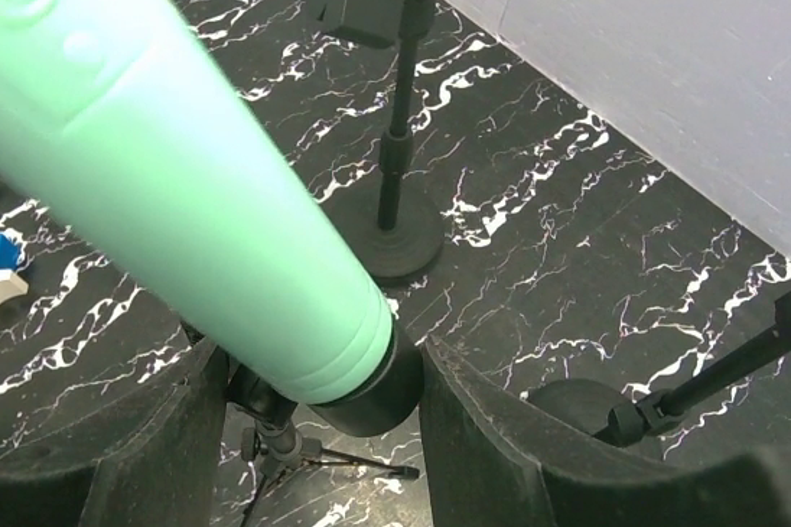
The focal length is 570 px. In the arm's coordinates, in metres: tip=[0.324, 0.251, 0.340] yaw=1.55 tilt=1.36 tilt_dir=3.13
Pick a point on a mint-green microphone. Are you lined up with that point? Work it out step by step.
Mint-green microphone: at (35, 35)
Going straight down, the gripper lands at: (324, 350)
Error right in the picture ≈ -0.028 m
Error up in the picture ≈ -0.003 m
Picture right, in the arm's axes = (cos(yaw), sin(yaw)) = (cos(1.55), sin(1.55)) = (0.021, 1.000)
Picture up, in the arm's axes = (-sin(yaw), cos(yaw)) = (-1.000, 0.021)
Move = error right × picture right + error up × picture up = -0.028 × (0.021, 1.000) + (-0.003) × (-1.000, 0.021) = (0.002, -0.028) m
Goal = tip + move = (0.324, 0.251) + (0.002, -0.028) = (0.326, 0.223) m
Length of the move = √(0.002² + (-0.028)²) = 0.028 m
Lined up (within 0.02 m)? 0.028 ≥ 0.02, so no
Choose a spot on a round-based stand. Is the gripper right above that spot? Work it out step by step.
Round-based stand: at (580, 403)
Going straight down, the gripper lands at: (324, 350)
Error right in the picture ≈ 0.194 m
Error up in the picture ≈ 0.069 m, after correcting for the viewing angle (in raw pixels, the point is below the landing spot)
Picture right, in the arm's axes = (cos(yaw), sin(yaw)) = (cos(1.55), sin(1.55)) = (0.021, 1.000)
Picture up, in the arm's axes = (-sin(yaw), cos(yaw)) = (-1.000, 0.021)
Move = error right × picture right + error up × picture up = 0.194 × (0.021, 1.000) + 0.069 × (-1.000, 0.021) = (-0.065, 0.195) m
Goal = tip + move = (0.324, 0.251) + (-0.065, 0.195) = (0.259, 0.446) m
Length of the move = √((-0.065)² + 0.195²) = 0.206 m
Lined up (within 0.02 m)? 0.206 ≥ 0.02, so no
